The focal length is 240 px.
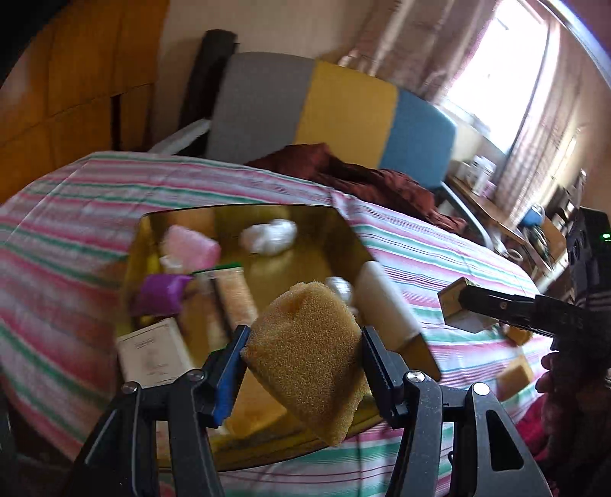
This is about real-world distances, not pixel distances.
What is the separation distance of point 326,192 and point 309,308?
41.6 centimetres

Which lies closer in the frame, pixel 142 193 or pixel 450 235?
pixel 142 193

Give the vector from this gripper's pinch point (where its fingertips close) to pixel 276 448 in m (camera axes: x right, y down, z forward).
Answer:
(-0.023, 0.117, 0.023)

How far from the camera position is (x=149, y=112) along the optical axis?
88.3cm

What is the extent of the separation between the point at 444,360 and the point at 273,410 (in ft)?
0.778

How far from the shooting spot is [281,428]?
6.66 inches

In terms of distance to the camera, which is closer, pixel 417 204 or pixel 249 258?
pixel 249 258

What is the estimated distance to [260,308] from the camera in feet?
0.826

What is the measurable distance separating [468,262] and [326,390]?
0.556 m

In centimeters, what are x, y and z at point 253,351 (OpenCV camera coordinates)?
(-2.2, 3.7, 9.7)

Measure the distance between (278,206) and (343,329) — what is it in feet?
0.775

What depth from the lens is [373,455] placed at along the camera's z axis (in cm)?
16.2

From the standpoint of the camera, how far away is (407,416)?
0.061 metres

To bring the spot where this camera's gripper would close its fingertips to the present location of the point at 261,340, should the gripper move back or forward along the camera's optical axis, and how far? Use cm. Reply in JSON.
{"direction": "back", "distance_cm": 2.9}

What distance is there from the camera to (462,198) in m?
1.060

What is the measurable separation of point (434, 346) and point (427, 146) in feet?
3.269

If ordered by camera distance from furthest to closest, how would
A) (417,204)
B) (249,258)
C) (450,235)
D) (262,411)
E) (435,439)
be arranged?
(417,204) > (450,235) > (249,258) > (262,411) > (435,439)

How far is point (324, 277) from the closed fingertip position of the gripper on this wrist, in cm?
18.0

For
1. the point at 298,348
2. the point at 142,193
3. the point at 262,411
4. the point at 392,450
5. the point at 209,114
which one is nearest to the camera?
the point at 298,348

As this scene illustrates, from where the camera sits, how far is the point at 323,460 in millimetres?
151

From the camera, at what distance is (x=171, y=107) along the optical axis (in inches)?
36.67

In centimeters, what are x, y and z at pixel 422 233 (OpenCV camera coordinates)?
(27.5, -8.1, 49.4)

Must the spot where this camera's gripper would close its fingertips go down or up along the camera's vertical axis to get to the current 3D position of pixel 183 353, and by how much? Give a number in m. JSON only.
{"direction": "down", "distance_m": 0.026}

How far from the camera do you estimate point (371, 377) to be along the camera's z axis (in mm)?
91

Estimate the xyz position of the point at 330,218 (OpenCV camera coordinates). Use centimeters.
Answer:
(3.9, -7.3, 34.5)

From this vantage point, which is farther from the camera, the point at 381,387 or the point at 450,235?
the point at 450,235

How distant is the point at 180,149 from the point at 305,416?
0.813 metres
